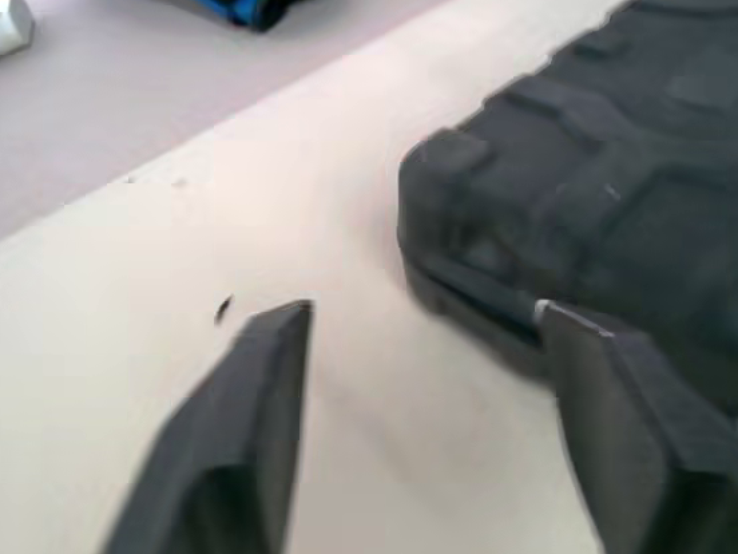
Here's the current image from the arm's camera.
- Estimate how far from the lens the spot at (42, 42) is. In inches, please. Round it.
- 17 inches
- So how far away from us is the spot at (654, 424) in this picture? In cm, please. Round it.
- 6 centimeters
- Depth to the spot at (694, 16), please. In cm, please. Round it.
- 23 centimeters
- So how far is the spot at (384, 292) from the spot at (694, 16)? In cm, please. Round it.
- 19 centimeters
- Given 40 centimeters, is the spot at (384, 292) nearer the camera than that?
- yes
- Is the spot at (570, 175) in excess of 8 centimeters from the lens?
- yes
